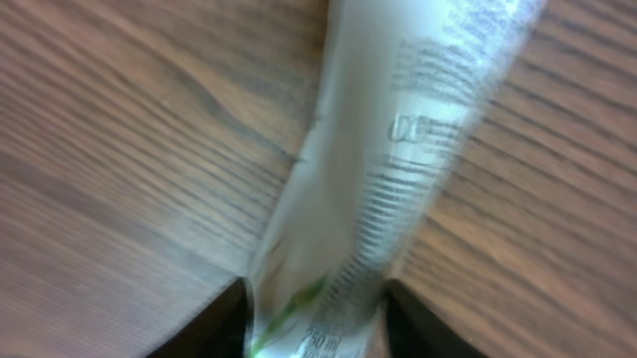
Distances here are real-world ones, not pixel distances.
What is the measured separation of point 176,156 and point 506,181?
0.127 metres

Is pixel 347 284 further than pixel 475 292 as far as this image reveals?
No

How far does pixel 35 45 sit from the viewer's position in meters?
0.117

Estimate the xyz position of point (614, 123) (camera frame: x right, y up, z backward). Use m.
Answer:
(0.106, 0.019, -0.114)

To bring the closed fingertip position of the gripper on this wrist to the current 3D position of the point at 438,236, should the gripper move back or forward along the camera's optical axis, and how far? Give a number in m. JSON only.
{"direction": "forward", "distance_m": 0.035}

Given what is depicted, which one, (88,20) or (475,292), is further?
(475,292)

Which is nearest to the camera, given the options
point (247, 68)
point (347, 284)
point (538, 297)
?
point (347, 284)

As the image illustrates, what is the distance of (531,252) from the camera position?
0.425ft

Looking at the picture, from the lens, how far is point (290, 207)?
0.421 ft

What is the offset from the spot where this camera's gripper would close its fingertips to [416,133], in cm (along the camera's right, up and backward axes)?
(3.3, 4.9, -1.0)

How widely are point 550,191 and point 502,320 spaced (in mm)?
61

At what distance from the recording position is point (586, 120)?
0.373 ft

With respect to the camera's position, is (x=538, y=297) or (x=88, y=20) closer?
(x=88, y=20)

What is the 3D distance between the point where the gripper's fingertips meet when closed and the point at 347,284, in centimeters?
1.0

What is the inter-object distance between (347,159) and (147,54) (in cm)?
8.2

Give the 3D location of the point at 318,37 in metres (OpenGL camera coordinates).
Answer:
(0.001, 0.048, -0.111)

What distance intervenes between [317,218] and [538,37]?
9.6cm

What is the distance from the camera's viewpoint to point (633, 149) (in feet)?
0.380

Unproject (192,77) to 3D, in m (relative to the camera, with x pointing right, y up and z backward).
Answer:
(-0.045, 0.037, -0.117)

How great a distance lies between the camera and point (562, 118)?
11.4 cm

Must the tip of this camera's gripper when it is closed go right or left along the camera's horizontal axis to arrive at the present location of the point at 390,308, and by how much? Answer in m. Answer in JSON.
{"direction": "right", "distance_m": 0.020}

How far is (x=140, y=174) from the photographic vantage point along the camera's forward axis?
0.426 ft

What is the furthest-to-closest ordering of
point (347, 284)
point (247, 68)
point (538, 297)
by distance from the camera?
1. point (538, 297)
2. point (247, 68)
3. point (347, 284)

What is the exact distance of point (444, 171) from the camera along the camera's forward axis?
122 millimetres

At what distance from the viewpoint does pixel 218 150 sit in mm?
125

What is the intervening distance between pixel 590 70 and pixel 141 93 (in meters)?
0.159

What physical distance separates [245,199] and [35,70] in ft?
0.301
